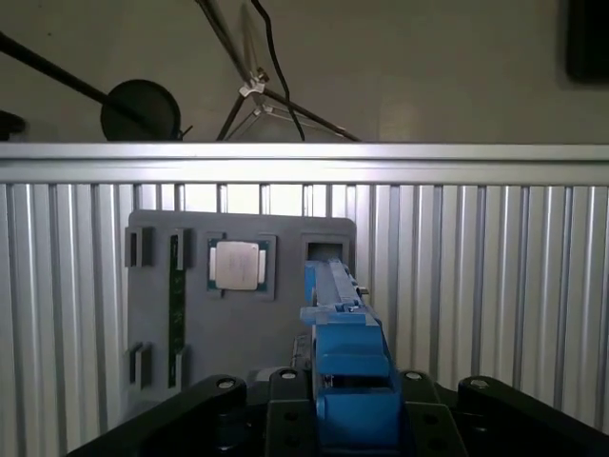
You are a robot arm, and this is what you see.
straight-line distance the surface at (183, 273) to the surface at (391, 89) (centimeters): 100.8
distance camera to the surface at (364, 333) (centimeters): 11.5
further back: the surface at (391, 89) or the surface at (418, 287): surface at (391, 89)
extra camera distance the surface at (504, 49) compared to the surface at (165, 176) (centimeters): 79.6
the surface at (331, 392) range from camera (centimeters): 9.8
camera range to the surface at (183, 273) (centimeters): 33.4
